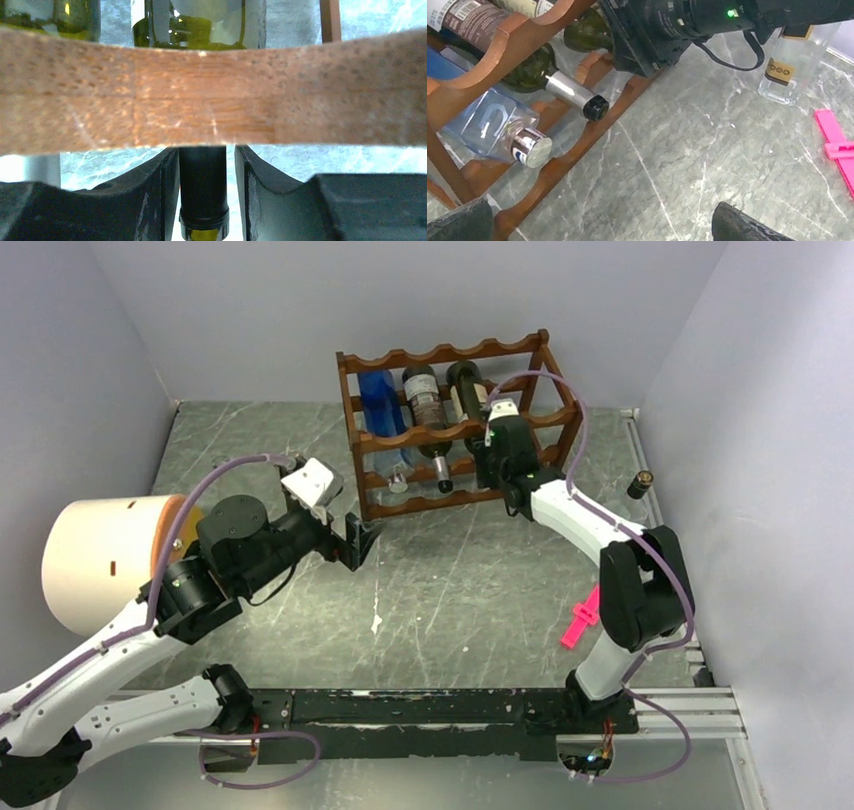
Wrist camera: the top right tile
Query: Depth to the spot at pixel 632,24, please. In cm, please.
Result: 40.1 centimeters.
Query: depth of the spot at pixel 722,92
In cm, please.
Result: 64.6 centimeters.
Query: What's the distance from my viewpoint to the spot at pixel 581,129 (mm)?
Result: 586 millimeters.
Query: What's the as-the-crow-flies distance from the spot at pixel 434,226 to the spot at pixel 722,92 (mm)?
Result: 579 millimeters.
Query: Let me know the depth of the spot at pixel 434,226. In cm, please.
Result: 10.3 centimeters.
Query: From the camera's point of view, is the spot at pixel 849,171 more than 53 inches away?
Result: No.
